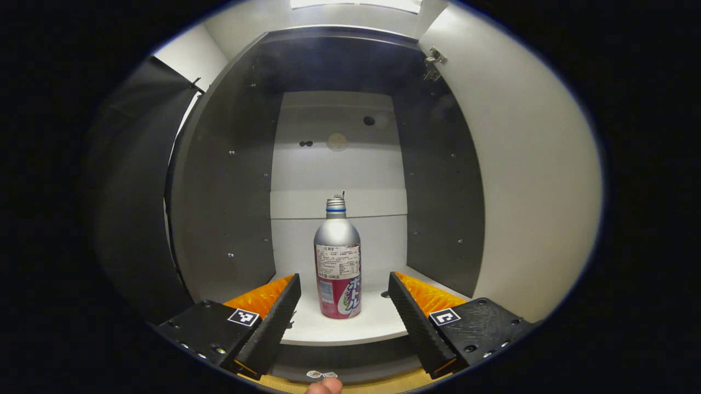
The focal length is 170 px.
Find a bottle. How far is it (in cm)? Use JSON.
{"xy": [337, 238], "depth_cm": 19.4}
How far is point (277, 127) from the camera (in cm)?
41.6
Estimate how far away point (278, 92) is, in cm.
37.5
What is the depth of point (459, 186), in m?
0.23
